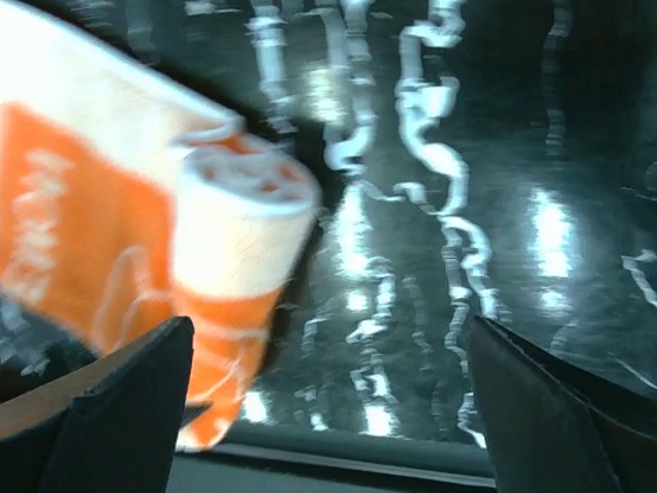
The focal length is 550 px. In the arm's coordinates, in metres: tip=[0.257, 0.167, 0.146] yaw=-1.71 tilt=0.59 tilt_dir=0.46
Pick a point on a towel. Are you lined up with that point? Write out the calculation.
Towel: at (80, 183)
Where the gripper would land: (428, 197)
Offset right in the picture ≈ -0.194 m
Offset up in the picture ≈ -0.003 m
Picture right, in the arm's axes = (cos(yaw), sin(yaw)) = (cos(-1.71), sin(-1.71)) = (-0.139, -0.990)
Picture up, in the arm's axes = (-sin(yaw), cos(yaw)) = (0.990, -0.139)
Move = offset right × picture right + offset up × picture up = -0.194 × (-0.139, -0.990) + (-0.003) × (0.990, -0.139) = (0.024, 0.192) m
New position = tip + move = (0.257, 0.167) + (0.024, 0.192) = (0.281, 0.359) m
Length of the move = √(0.024² + 0.192²) = 0.193 m
Lined up (within 0.02 m)? 0.193 ≥ 0.02, so no
